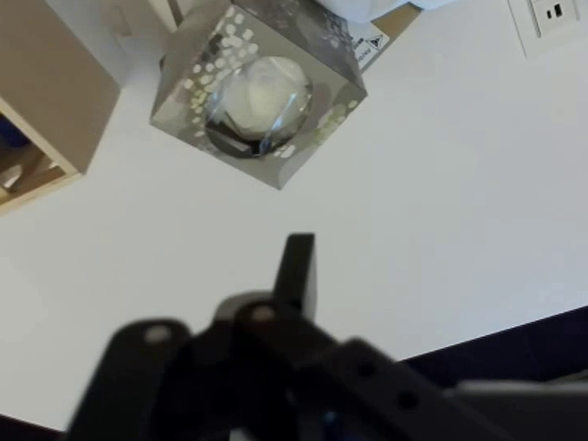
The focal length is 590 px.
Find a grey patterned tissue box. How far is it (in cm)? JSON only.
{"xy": [262, 88], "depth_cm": 41.4}
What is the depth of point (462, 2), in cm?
56.7
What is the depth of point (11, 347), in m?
0.85
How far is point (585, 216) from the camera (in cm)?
78.1
